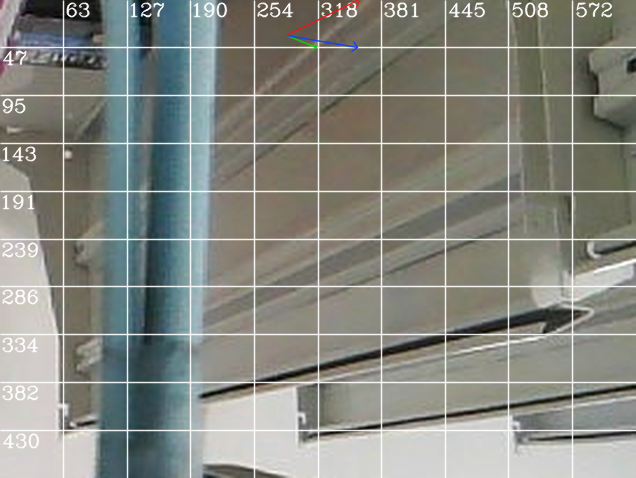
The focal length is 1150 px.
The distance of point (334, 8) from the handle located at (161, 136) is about 62cm.
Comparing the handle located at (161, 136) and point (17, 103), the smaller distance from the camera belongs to the handle located at (161, 136).
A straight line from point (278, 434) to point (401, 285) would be 88cm long.
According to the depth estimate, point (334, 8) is 71cm from the camera.
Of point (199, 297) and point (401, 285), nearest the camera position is point (199, 297).
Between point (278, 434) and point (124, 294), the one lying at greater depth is point (278, 434).
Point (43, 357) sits 139cm from the camera.
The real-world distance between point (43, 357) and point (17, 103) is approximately 35cm.
